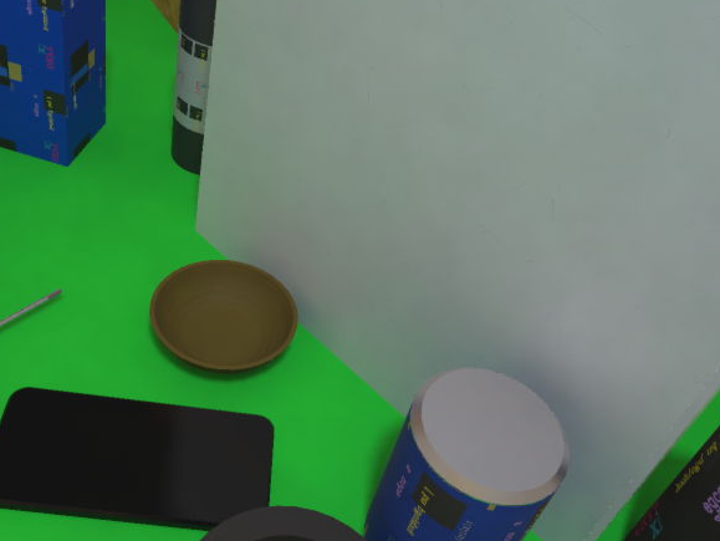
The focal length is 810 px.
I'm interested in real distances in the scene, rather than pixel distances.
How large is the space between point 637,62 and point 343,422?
274 millimetres

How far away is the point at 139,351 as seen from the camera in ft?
1.63

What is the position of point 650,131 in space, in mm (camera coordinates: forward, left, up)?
(321, -113, 55)

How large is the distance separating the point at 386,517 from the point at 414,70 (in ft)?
0.72

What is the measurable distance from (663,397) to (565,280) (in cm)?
6.6

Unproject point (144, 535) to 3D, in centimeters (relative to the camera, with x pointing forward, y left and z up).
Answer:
(41.5, 11.1, -13.6)

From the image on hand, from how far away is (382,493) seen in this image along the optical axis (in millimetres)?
408

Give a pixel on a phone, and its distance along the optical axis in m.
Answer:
(126, 460), 0.433 m

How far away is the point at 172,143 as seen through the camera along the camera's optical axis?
2.091 ft

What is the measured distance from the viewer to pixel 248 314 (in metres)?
0.53

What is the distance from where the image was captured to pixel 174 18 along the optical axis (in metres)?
0.79

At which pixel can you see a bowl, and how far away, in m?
(223, 316), 0.528 m

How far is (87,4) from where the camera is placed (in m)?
0.56

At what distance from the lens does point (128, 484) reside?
424 mm

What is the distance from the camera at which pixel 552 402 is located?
416mm
